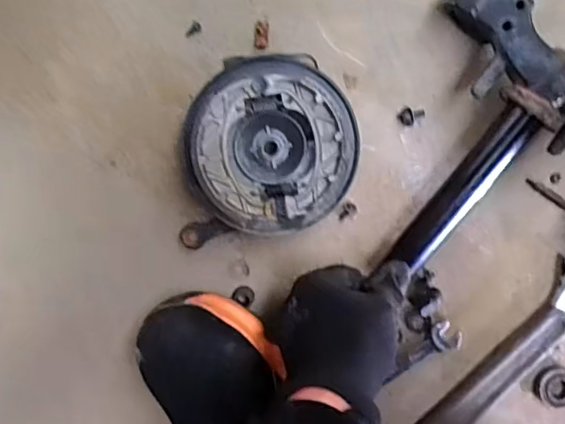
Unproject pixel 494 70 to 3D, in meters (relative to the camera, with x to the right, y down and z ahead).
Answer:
(0.146, -0.097, 0.388)

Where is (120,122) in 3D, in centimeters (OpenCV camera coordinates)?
(-12.7, -7.0, 44.4)

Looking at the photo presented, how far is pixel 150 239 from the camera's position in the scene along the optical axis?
462 mm

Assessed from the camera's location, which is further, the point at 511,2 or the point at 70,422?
the point at 70,422

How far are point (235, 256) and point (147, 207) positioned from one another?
0.267 feet

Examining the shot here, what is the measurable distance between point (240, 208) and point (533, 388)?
295 millimetres

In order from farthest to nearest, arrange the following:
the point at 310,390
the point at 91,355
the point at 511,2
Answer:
1. the point at 91,355
2. the point at 511,2
3. the point at 310,390

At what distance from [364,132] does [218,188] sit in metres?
0.13

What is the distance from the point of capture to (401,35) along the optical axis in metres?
0.43

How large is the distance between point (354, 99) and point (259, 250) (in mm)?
142

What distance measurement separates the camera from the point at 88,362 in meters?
0.48

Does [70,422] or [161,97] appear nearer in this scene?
[161,97]

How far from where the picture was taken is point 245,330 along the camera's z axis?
0.42 meters

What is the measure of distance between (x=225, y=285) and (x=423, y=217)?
6.60 inches

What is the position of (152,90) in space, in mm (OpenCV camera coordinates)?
(-101, -94, 439)

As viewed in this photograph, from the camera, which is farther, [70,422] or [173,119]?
[70,422]

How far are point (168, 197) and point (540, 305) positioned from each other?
316mm

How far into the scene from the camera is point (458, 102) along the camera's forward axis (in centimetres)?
43.6

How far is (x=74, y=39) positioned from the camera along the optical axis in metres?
0.43

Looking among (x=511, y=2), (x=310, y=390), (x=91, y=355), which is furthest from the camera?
(x=91, y=355)

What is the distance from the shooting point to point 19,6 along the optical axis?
0.43 m

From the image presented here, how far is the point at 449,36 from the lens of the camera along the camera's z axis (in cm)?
43.0

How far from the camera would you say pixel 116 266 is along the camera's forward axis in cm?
46.8
